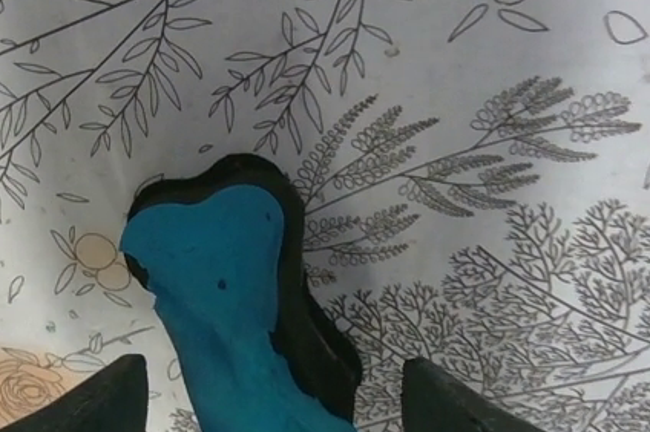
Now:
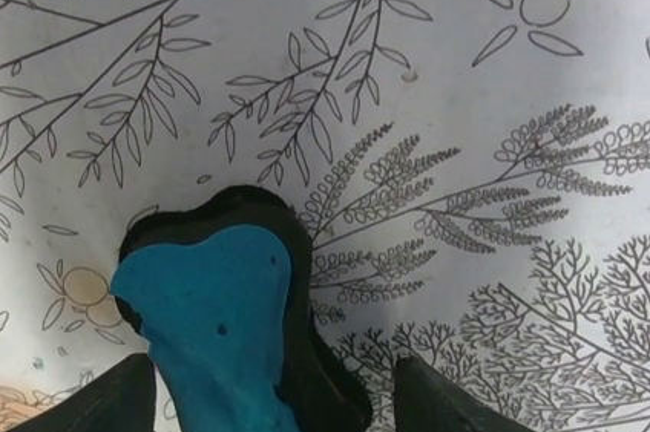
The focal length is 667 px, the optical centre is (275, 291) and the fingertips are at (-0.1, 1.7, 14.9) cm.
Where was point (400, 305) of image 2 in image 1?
[387, 267]
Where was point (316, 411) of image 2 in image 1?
[309, 362]
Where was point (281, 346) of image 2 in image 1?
[275, 298]
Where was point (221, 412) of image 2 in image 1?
[221, 364]
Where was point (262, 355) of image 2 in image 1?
[258, 307]
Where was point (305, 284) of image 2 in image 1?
[299, 244]
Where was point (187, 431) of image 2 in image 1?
[191, 382]
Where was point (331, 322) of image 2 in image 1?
[323, 284]
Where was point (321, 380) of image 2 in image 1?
[314, 337]
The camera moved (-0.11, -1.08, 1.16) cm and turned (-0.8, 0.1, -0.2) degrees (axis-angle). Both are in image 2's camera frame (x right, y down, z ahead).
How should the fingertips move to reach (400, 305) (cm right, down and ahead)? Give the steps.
In image 1: (387, 267)
Lens distortion: small
With the camera's turn undone = (387, 267) rotated by (0.8, -0.1, 0.2) degrees = (386, 258)
Shift in y = 258 − 305 = -47 px
Pixels from centre = 258 − 291 = -33 px
Depth = (focal length × move down − pixels from centre × move ahead) ÷ shift = (667 × (-1.08) − (-33) × 1.16) ÷ (-47) = (-720.36 − (-38.28)) ÷ (-47) = -682.08 ÷ (-47) = 14.5 cm
Right of the camera = (x − centre x) × depth ÷ focal length = (400 − 275) × 14.5 ÷ 667 = 2.7 cm
Down from the camera = (y − centre y) × depth ÷ focal length = (305 − 291) × 14.5 ÷ 667 = 0.3 cm
From the fingertips = (right, down, depth) − fingertips = (2.7, 0.3, 14.5) − (-0.1, 1.7, 14.9) = (2.8, -1.4, -0.4) cm
Between the fingers? maybe
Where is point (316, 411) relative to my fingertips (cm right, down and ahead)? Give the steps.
In image 1: (309, 362)
Lens distortion: small
With the camera's turn undone = (309, 362) rotated by (0.8, -0.1, 0.2) degrees = (308, 353)
Shift in y = 353 − 411 = -58 px
Pixels from centre = 353 − 291 = 62 px
Depth = (focal length × move down − pixels from centre × move ahead) ÷ shift = (667 × (-1.08) − 62 × 1.16) ÷ (-58) = (-720.36 − 71.92) ÷ (-58) = -792.28 ÷ (-58) = 13.7 cm
Right of the camera = (x − centre x) × depth ÷ focal length = (316 − 275) × 13.7 ÷ 667 = 0.8 cm
Down from the camera = (y − centre y) × depth ÷ focal length = (411 − 291) × 13.7 ÷ 667 = 2.5 cm
From the fingertips = (right, down, depth) − fingertips = (0.8, 2.5, 13.7) − (-0.1, 1.7, 14.9) = (0.9, 0.8, -1.2) cm
Between the fingers? yes
